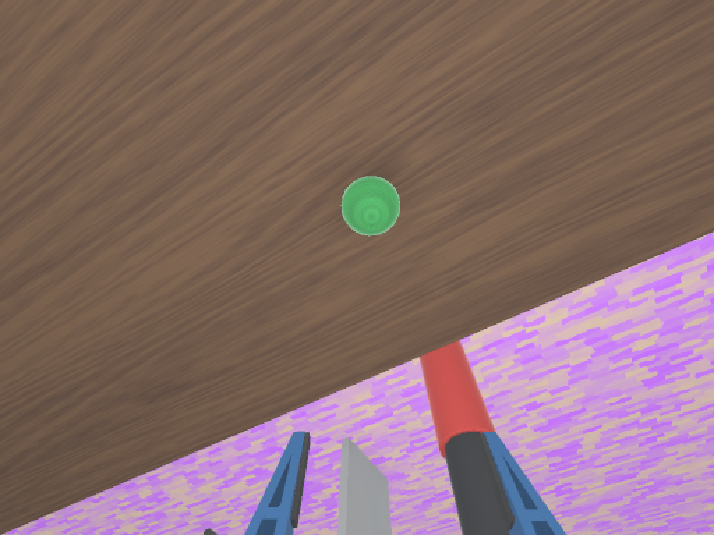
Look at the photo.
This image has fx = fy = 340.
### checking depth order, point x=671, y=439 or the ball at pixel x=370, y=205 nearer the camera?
the ball at pixel x=370, y=205

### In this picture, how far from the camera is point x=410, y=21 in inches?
11.3 inches

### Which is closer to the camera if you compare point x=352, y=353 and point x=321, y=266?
point x=321, y=266

